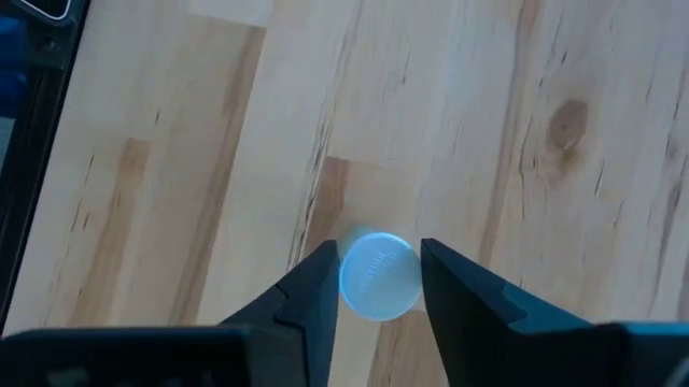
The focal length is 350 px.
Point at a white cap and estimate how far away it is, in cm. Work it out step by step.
Location: (381, 263)
Edges: (375, 319), (386, 234)
Size in pixels = √((386 - 375)² + (319 - 234)²) = 86 px
True size ≈ 2.6 cm
Depth = focal length × true size / size in pixels = 350 × 2.6 / 86 = 10.6 cm
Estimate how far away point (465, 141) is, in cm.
16.7
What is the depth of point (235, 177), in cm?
17.0
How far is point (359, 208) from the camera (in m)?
0.167
